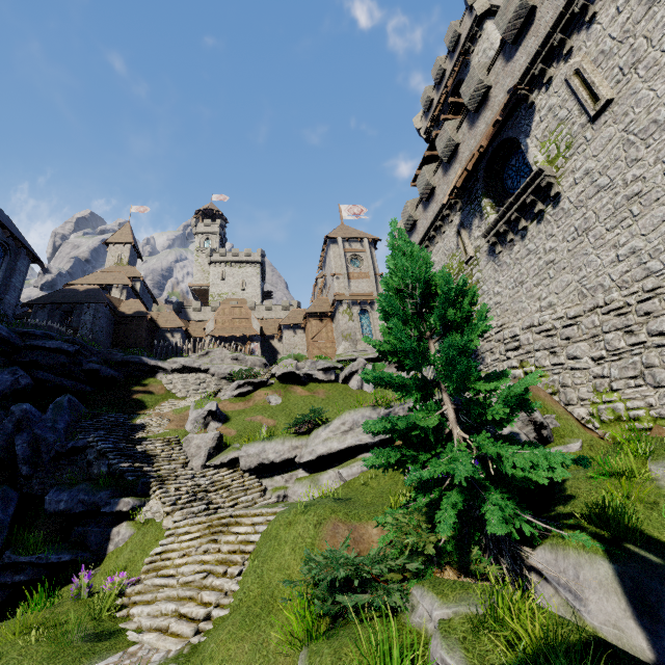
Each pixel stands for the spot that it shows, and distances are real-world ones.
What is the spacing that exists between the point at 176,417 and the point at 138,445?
378 centimetres

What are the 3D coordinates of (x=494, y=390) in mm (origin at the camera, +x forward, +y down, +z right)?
(7590, 1316, 3688)

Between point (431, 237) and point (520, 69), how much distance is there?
9.66 m

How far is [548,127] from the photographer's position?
13.6 metres

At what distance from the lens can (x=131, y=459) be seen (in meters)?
14.7

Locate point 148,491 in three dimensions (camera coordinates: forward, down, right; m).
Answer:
(13.15, 6.31, -7.29)

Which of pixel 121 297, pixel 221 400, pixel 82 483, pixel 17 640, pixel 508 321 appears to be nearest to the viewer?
pixel 17 640

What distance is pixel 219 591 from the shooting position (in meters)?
7.48

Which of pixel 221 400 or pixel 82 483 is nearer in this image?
pixel 82 483

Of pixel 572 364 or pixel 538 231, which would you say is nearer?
pixel 572 364

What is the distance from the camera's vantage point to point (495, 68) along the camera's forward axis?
15930 millimetres

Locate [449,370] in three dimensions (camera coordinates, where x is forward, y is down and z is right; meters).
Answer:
(6.48, 0.74, 2.28)

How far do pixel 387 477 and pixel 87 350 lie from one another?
25.8 m

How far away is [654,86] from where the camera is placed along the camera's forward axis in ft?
32.6

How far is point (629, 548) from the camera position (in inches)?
216

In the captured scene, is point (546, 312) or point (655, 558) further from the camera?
point (546, 312)

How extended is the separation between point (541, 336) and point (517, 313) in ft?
7.35

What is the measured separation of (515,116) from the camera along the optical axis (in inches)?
601

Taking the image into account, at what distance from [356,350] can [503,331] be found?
62.6 feet

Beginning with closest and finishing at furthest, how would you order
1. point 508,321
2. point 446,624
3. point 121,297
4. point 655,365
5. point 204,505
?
point 446,624 → point 655,365 → point 204,505 → point 508,321 → point 121,297

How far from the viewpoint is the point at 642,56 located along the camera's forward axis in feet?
33.5

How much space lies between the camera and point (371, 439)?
12.1 meters

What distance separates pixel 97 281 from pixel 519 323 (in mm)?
45372
